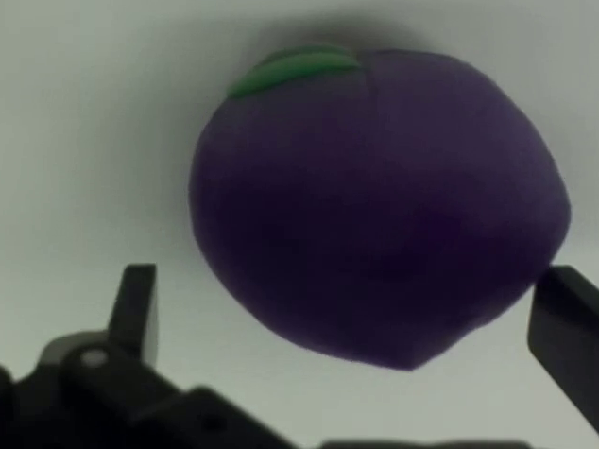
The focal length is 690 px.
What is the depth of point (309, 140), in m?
0.14
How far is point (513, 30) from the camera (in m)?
0.18
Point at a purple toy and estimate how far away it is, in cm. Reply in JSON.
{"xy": [379, 204], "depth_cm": 13.8}
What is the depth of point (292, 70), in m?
0.16
